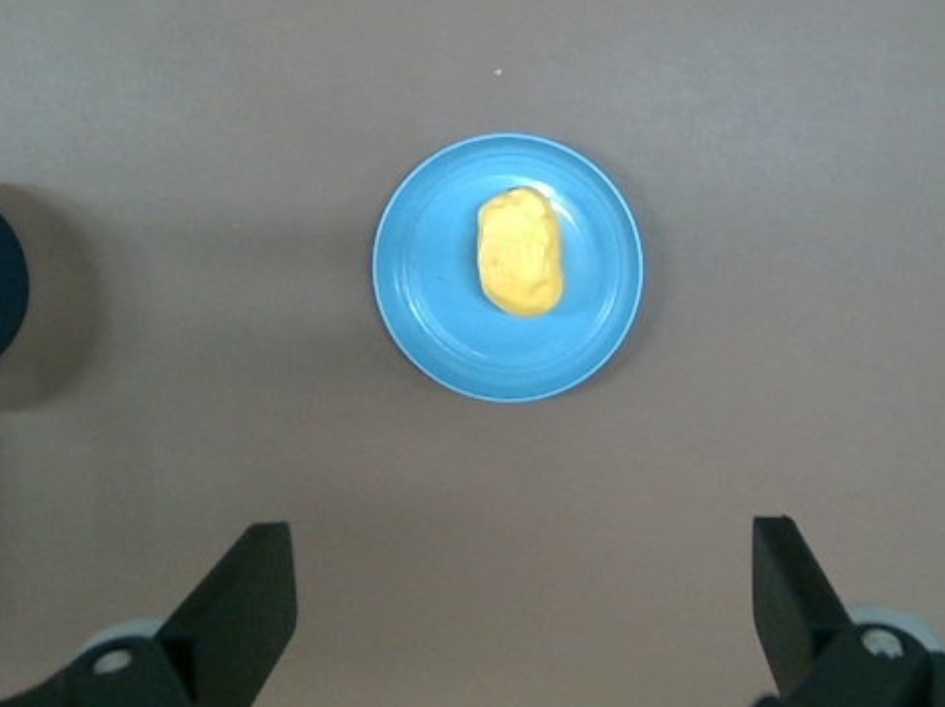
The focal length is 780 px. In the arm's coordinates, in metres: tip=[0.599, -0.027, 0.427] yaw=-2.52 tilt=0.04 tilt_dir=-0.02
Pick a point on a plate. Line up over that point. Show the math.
Plate: pixel (482, 351)
Spot straight below the gripper: (575, 278)
Offset right in the image ≈ -0.070 m
Offset up in the image ≈ -0.055 m
Image right, in the arm's axes = (cos(yaw), sin(yaw)) = (cos(-2.52), sin(-2.52)) = (-0.813, -0.582)
Image up, in the arm's axes = (-sin(yaw), cos(yaw)) = (0.582, -0.813)
Move = offset right × image right + offset up × image up = -0.070 × (-0.813, -0.582) + (-0.055) × (0.582, -0.813) = (0.025, 0.085) m
Target = tip + move = (0.599, -0.027) + (0.025, 0.085) = (0.624, 0.058) m
Length of the move = √(0.025² + 0.085²) = 0.089 m
Lined up before the move (within 0.02 m)? 0.089 ≥ 0.02, so no
